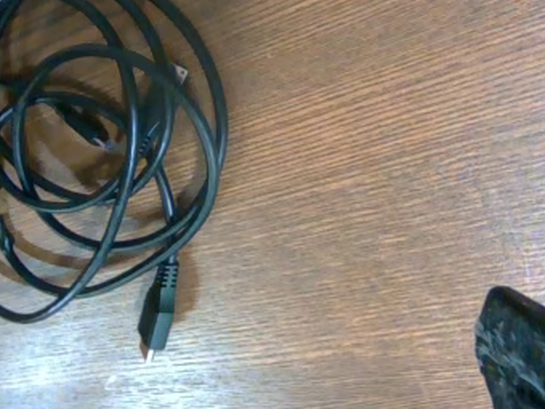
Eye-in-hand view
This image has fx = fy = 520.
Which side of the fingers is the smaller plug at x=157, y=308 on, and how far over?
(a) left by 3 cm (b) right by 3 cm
a

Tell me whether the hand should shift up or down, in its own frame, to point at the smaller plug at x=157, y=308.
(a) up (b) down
b

